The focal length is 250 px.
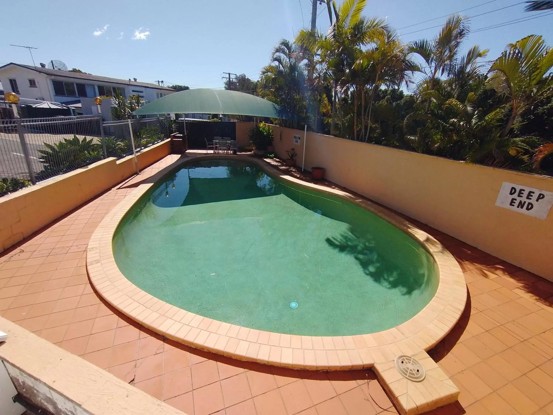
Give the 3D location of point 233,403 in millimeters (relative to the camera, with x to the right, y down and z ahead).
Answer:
(-419, 1903, 2412)

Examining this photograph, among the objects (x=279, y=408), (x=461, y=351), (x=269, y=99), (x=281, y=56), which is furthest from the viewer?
(x=269, y=99)

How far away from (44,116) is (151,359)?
84.2 ft

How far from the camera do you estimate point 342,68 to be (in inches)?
337

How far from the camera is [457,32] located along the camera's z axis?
782 cm

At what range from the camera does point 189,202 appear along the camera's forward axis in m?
8.50

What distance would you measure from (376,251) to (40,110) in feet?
86.2

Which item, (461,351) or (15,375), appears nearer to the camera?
(15,375)

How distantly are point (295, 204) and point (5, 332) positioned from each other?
760 cm

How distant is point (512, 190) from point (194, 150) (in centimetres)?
1547

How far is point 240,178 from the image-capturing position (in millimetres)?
11414

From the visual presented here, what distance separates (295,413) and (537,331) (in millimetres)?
3606

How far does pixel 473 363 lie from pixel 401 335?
2.58 feet

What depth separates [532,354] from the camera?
3.11m

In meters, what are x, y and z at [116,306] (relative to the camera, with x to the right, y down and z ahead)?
(-2.22, 1.37, 3.45)

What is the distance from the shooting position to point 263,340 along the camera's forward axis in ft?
10.0

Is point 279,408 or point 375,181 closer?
point 279,408

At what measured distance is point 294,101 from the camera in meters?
13.4

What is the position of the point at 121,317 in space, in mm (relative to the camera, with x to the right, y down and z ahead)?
(-2112, 1490, 3383)

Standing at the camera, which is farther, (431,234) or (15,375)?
(431,234)

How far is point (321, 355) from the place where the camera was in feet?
9.47

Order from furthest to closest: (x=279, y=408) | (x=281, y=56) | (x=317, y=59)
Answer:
(x=281, y=56), (x=317, y=59), (x=279, y=408)

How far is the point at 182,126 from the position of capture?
16625mm
